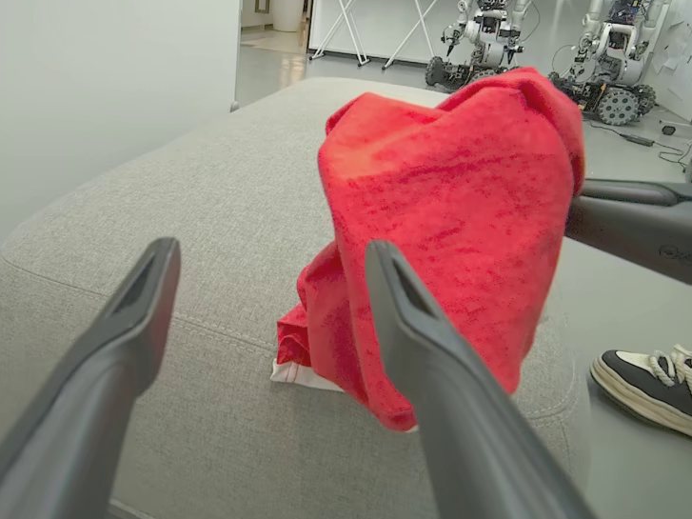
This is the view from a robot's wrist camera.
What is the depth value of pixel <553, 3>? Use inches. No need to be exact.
121 inches
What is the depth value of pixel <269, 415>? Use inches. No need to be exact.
13 inches
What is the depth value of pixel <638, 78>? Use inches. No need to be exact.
114 inches
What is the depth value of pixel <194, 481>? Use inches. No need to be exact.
15 inches
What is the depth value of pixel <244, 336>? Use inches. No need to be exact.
14 inches
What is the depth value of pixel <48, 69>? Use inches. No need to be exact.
26 inches
